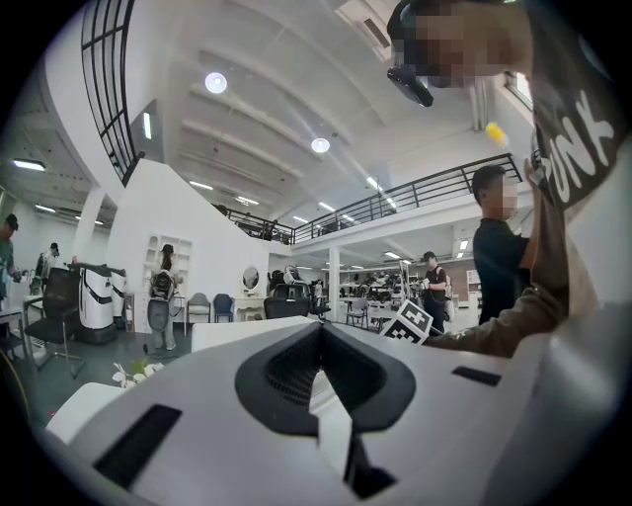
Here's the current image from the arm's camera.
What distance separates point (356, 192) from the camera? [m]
5.658 meters

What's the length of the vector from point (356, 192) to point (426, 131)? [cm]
325.4 centimeters

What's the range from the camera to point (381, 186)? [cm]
514.0 centimeters

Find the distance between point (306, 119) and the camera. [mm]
3619 millimeters

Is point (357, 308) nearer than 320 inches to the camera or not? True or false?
true

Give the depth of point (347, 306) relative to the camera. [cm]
425.8 centimeters

